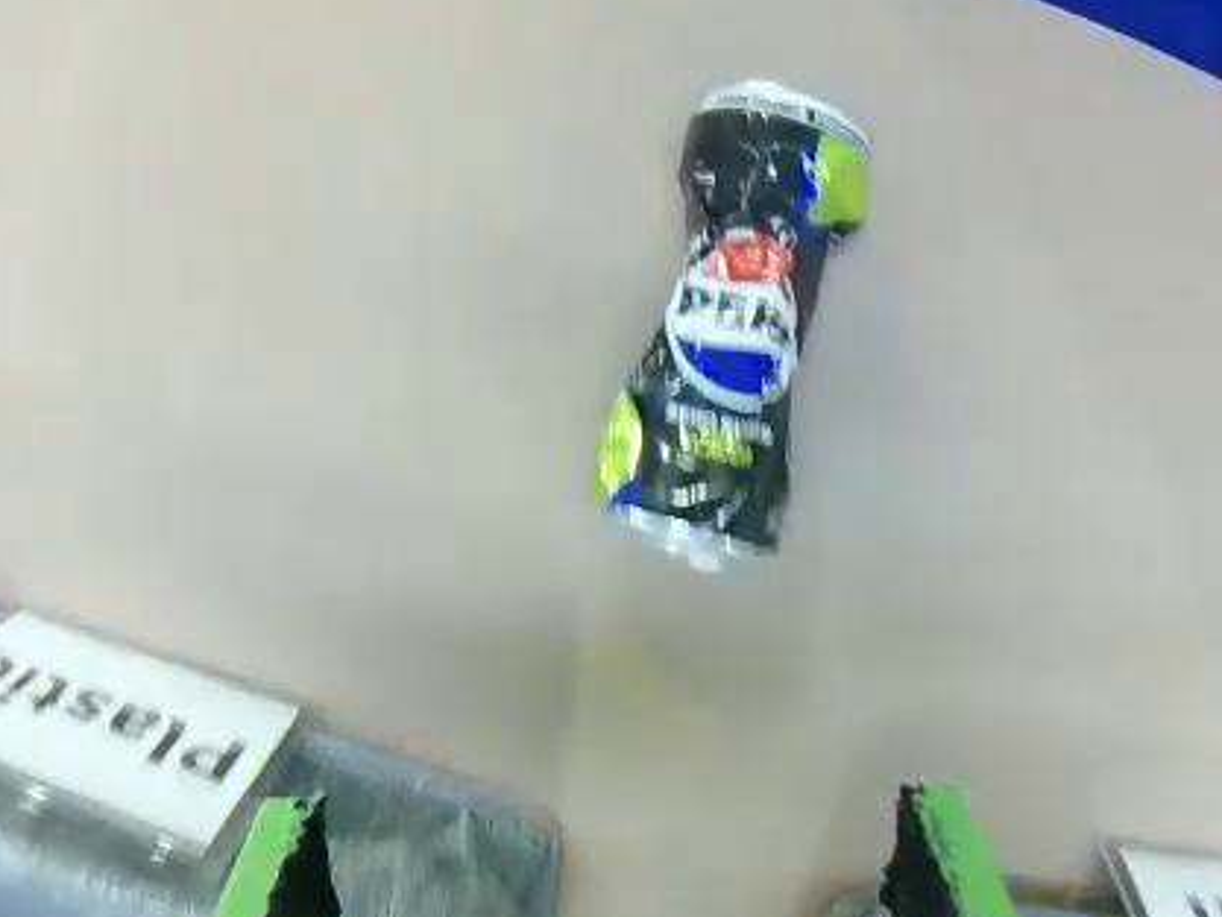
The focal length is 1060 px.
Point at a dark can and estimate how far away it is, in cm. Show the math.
Location: (734, 323)
Edge pixels: (672, 554), (797, 93)
Apparent size = √((797 - 672)² + (554 - 93)²) = 478 px
Physical size ≈ 13.3 cm
Distance from the camera = focal length × physical size / apparent size = 1060 × 13.3 / 478 = 29.5 cm
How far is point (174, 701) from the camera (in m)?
0.315
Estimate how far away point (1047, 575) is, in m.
0.326
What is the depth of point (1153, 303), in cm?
32.2
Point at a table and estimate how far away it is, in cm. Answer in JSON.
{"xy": [101, 229], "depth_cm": 33.3}
